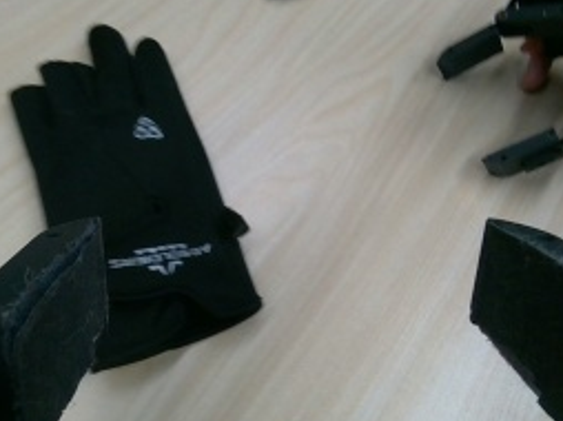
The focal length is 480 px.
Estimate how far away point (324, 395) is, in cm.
22.5
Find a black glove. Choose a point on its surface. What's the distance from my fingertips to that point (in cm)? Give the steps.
Where the fingertips would meet: at (289, 247), depth: about 11.4 cm
Black glove: at (116, 151), depth: about 25.6 cm
Forward = object depth - fingertip depth = 25.6 - 11.4 = 14.2 cm
Right of the fingertips: about -8.0 cm
Down from the fingertips: about -4.1 cm
Straight-line distance = sqrt(forward^2 + right^2 + down^2) = sqrt(14.2^2 + (-8.0)^2 + (-4.1)^2) = 16.8 cm
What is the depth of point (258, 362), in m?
0.230
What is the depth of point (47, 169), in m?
0.247
